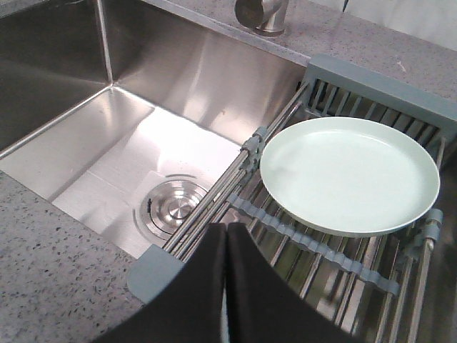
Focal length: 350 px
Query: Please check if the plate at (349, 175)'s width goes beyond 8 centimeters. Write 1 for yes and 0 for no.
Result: 1
